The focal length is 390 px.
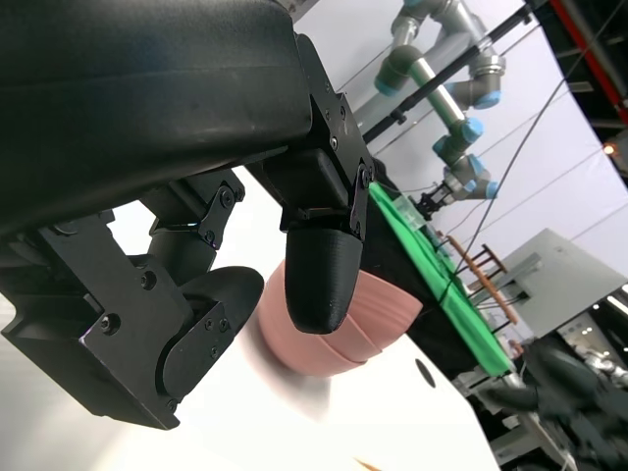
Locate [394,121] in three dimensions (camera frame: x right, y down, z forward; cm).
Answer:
(18.5, -27.9, 94.9)

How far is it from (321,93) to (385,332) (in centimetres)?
21.2

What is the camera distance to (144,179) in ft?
0.207

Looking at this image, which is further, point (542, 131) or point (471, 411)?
point (542, 131)

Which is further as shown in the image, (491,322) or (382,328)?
(491,322)

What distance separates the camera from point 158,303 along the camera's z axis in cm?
9.0

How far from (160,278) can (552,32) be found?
4113 millimetres

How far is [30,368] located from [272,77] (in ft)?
0.566

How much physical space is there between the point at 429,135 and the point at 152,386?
210.9 centimetres

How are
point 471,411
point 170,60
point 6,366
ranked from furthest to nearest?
point 471,411
point 6,366
point 170,60

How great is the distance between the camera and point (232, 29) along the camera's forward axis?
0.239 ft

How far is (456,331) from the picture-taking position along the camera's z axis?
112.5 centimetres

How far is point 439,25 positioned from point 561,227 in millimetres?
1248

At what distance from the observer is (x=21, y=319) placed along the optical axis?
0.079 meters

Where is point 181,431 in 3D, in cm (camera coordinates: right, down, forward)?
(-7.6, 10.7, 21.1)

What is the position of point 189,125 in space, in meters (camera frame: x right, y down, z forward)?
(-0.021, -0.018, 0.064)

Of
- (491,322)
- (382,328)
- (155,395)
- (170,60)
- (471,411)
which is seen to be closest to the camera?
(170,60)

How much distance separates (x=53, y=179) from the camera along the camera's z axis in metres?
0.055

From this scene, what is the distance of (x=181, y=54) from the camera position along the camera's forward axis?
62mm

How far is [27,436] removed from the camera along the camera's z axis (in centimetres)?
15.3

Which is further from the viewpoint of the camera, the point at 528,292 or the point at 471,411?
the point at 528,292

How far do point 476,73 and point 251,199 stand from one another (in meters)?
1.588

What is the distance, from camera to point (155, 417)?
0.295ft
